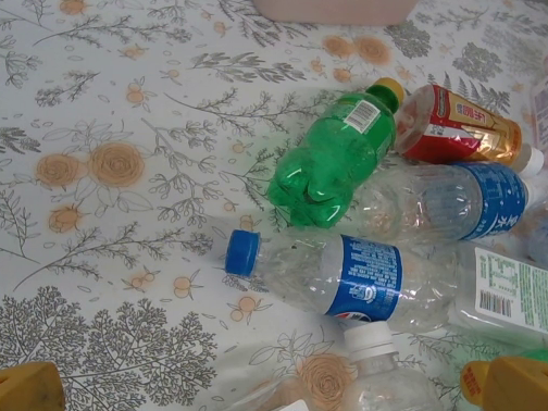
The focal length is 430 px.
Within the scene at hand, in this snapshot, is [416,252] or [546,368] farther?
[416,252]

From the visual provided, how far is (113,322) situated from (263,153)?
178 mm

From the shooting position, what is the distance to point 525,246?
14.89 inches

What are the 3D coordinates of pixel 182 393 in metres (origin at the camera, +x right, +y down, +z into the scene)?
(-0.058, 0.119, 0.265)

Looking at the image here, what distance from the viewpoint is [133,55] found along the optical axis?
36.9cm

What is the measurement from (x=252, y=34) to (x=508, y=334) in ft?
1.125

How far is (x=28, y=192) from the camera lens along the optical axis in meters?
0.293

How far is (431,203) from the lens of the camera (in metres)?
0.315

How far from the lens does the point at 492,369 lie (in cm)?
9.1

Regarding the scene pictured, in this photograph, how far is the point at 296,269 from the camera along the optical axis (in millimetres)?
275

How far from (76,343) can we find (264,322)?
0.124 m

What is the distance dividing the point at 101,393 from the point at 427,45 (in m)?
0.471

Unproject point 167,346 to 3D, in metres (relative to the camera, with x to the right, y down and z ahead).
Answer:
(-0.070, 0.092, 0.275)

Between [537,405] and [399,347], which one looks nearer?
[537,405]

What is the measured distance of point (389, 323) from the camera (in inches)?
11.29

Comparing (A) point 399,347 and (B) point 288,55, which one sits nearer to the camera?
(A) point 399,347

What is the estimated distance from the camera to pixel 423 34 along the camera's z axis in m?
0.498

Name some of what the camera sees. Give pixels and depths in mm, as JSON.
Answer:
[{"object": "blue-capped bottle", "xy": [355, 276], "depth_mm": 274}, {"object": "white cap", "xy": [370, 340], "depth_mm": 271}]
